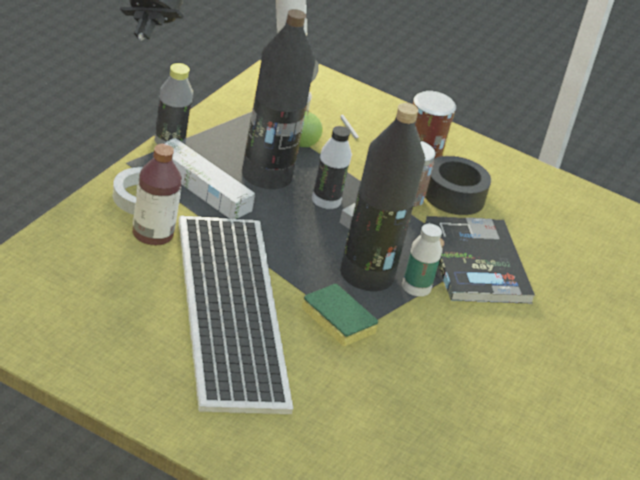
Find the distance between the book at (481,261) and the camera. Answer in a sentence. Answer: The distance between the lens and the book at (481,261) is 2.41 m.
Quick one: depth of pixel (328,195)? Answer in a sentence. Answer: Pixel (328,195) has a depth from the camera of 2.47 m.
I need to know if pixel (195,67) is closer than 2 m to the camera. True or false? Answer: False
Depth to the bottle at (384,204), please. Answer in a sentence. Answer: The bottle at (384,204) appears at a camera distance of 2.23 m.
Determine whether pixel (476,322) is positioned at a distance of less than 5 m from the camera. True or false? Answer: True
